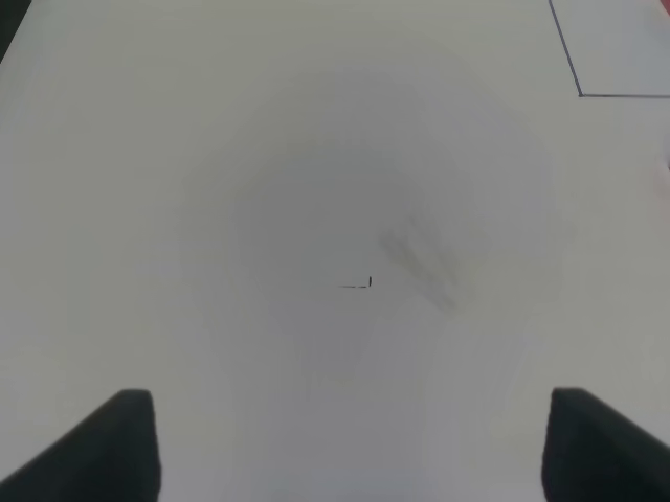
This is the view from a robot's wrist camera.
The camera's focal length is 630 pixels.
How far does the point at (383, 302) lie from the point of view of this shot in millimeters? Just the number.
=> 401
From the camera, how far is the point at (281, 206) in millimeters? Just the number.
=> 444
What depth does the camera see the point at (403, 90) at in millimeters? Just the number.
=> 510
For the point at (426, 188) and the point at (427, 46), whose distance to the camera is larger?
=> point at (427, 46)
how far the point at (426, 188) from the point at (281, 206)
Use millimeters. Just the number.
=> 104
How much distance separates the camera from the point at (631, 33) in millimeters? Just the number.
=> 548
The point at (103, 260) — depth in millimeters? Just the number.
=> 417
